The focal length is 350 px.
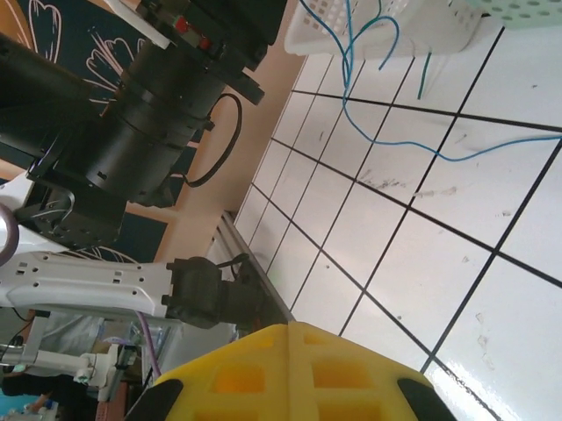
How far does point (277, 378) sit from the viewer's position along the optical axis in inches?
2.52

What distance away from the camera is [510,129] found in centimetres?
28.3

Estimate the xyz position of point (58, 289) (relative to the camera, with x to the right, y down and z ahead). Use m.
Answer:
(-0.264, 0.090, 0.408)

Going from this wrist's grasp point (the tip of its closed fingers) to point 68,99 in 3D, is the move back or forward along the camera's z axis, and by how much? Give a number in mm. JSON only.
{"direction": "forward", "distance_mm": 107}

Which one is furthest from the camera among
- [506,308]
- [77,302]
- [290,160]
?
[290,160]

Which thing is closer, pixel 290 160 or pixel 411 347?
pixel 411 347

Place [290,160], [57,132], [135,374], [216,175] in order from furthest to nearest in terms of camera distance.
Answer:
[135,374] → [216,175] → [290,160] → [57,132]

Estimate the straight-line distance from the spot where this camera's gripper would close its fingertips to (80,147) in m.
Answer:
0.197

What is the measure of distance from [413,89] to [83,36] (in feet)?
1.833

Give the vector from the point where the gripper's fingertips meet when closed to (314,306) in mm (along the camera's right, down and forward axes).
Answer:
(41, 82, 342)

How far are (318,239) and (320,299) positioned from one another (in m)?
0.081

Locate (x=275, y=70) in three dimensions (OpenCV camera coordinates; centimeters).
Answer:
(-1.1, -29.9, 71.9)

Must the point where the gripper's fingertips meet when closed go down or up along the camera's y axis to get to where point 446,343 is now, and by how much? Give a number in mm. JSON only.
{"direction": "down", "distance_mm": 71}

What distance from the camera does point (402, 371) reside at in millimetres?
65

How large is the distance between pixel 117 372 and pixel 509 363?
1.321m

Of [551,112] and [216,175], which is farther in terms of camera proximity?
[216,175]

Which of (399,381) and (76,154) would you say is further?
(76,154)

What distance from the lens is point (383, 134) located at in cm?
41.5

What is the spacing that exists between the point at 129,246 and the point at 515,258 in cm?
71.8

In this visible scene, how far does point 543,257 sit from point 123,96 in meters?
0.302

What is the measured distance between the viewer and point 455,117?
0.333 metres

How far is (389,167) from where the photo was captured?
15.40 inches

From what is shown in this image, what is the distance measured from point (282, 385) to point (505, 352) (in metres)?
0.249

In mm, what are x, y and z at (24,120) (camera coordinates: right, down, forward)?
(-143, -52, 192)

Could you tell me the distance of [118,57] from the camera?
2.053ft

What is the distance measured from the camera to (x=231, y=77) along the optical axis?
202 millimetres

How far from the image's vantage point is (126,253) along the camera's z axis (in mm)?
764
